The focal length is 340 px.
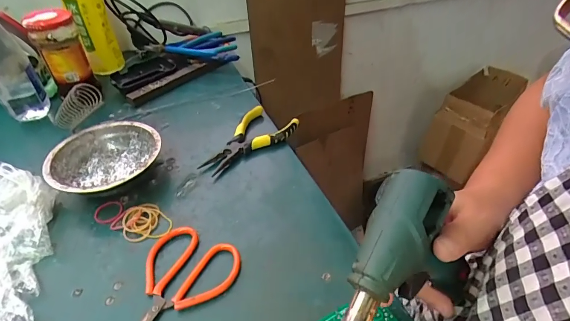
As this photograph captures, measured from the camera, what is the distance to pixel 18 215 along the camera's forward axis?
34.2 cm

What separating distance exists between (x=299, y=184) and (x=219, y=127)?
15.6cm

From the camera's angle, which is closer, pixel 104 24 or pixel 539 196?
pixel 539 196

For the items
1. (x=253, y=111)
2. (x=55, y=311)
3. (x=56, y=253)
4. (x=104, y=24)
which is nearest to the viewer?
(x=55, y=311)

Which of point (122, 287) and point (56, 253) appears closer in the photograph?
point (122, 287)

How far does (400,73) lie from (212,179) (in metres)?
0.675

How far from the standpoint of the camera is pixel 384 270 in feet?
0.663

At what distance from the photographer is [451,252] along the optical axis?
22.8 cm

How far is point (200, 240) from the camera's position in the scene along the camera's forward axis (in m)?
0.350

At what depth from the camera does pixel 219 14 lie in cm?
72.8

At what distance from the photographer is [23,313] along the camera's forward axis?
0.942 ft

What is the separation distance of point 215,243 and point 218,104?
25.4 centimetres

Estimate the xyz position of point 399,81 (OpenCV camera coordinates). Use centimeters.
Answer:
(31.4, -21.6, 92.6)

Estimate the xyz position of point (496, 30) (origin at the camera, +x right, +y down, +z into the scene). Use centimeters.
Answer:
(60.7, -37.1, 96.5)

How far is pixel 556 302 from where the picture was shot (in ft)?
0.610

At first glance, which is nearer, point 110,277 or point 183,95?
point 110,277

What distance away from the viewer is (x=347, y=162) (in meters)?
1.048

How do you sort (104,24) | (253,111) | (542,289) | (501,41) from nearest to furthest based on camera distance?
(542,289)
(253,111)
(104,24)
(501,41)

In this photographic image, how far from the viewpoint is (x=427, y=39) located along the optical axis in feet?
2.759

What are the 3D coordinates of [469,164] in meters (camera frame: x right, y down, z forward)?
(0.522, 0.013, 0.953)

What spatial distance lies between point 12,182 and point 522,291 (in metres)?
0.474

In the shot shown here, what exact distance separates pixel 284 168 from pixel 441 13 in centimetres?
62.6

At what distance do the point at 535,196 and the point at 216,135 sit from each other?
1.213 ft
